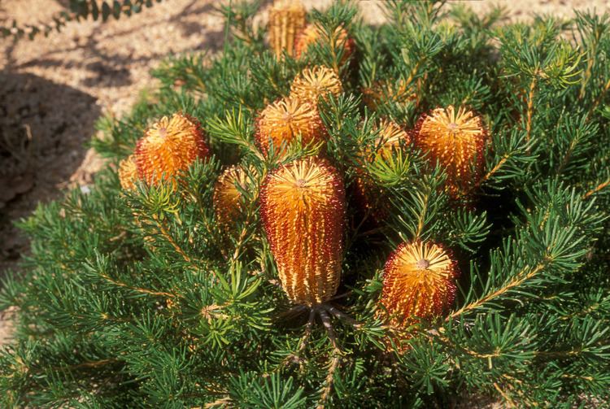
real distance the orange-brown flower cone at (306,227) to the small twig at (137,288) - 8.0 inches.
real distance the spot at (270,291) to the spot at (443,265) - 8.2 inches.
real distance the spot at (603,69) to the spot at (491,326) - 16.2 inches.
camera-to-small twig at (137,288) distance - 38.7 inches.
lens-to-orange-brown flower cone at (306,227) distance - 35.1 inches.
